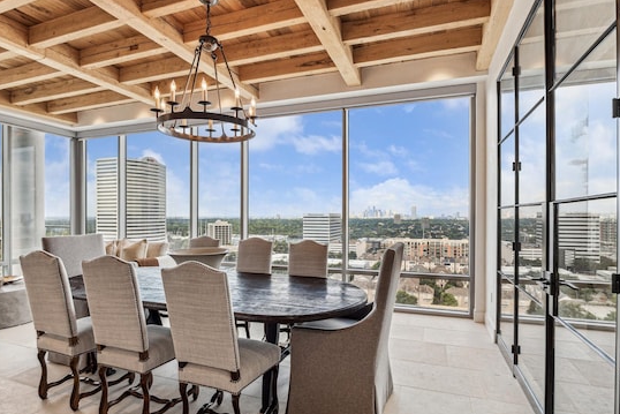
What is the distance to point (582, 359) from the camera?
163cm

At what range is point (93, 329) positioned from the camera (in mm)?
2210

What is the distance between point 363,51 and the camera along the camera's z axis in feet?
12.6

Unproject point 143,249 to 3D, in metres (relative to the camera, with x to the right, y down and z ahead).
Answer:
(-2.71, 0.70, 5.73)

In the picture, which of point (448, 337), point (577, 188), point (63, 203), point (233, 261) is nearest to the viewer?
point (577, 188)

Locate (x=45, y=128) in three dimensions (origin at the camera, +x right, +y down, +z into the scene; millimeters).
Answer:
(-4602, -1363, 6239)

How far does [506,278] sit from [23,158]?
24.0 ft

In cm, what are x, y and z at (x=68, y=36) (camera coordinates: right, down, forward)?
(-216, -153, 323)

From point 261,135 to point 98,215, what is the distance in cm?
374

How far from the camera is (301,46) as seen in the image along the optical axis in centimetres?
353

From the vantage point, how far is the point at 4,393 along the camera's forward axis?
2607 mm

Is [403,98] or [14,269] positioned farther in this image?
[14,269]

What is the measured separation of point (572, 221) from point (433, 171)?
8.97ft

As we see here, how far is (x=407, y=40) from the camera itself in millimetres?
3695

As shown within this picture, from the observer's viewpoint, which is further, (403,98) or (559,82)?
(403,98)

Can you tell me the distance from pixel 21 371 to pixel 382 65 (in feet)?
15.6

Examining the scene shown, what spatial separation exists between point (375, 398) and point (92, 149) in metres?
6.92

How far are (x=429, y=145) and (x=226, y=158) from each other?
3098mm

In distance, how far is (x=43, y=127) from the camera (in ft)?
20.3

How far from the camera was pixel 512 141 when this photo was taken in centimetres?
296

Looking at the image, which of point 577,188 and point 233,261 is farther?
point 233,261

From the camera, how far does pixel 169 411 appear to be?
2.33 m

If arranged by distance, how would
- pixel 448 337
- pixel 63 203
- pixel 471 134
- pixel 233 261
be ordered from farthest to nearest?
pixel 63 203 → pixel 233 261 → pixel 471 134 → pixel 448 337
